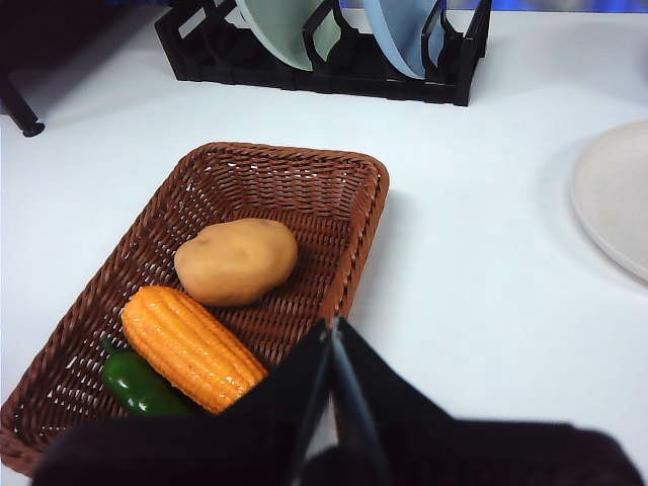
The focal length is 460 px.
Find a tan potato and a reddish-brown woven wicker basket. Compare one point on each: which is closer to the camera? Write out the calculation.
Tan potato: pixel (235, 260), depth: about 32.8 cm
Reddish-brown woven wicker basket: pixel (356, 217), depth: about 36.9 cm
Depths: 32.8 < 36.9
Closer to the camera: tan potato
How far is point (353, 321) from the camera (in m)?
0.366
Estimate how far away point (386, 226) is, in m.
0.429
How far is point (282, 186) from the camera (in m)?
0.425
